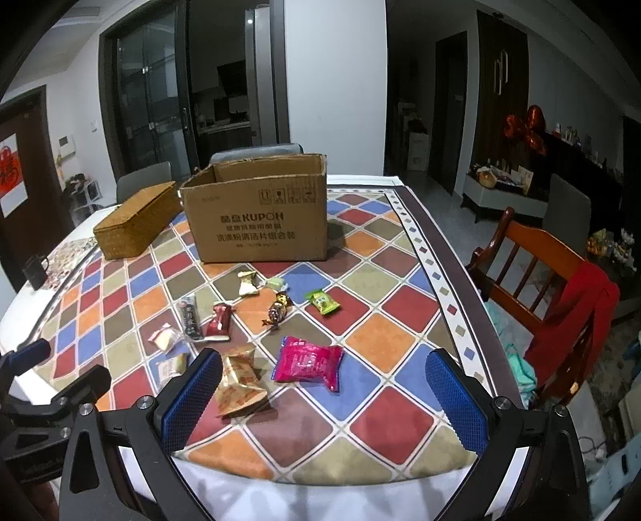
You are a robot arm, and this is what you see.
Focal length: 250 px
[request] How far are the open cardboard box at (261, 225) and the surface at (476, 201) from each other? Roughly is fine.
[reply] ~233 centimetres
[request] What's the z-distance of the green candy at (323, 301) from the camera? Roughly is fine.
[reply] About 33 centimetres from the camera.
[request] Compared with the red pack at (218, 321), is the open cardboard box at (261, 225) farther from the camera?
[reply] Yep
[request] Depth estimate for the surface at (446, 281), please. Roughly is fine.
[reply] Its depth is about 37 centimetres.
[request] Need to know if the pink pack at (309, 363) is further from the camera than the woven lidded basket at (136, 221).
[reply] Nope
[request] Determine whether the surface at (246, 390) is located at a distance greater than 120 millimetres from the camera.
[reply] Yep
